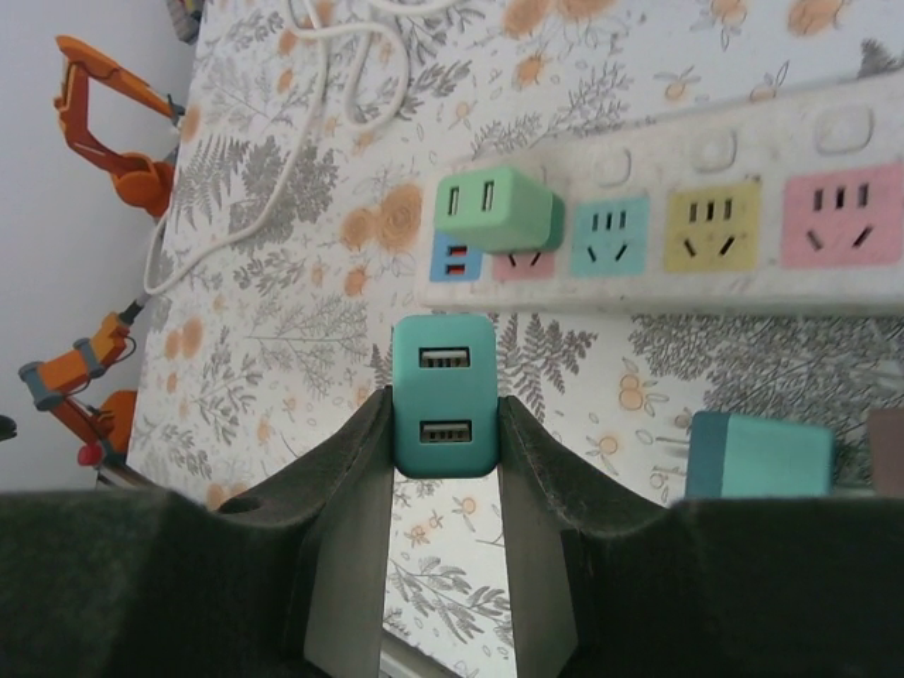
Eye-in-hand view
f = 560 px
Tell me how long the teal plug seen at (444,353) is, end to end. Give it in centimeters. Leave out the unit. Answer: 3.9
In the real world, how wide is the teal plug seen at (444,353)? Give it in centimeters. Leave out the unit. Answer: 2.5
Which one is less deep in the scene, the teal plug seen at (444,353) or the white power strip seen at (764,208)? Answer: teal plug
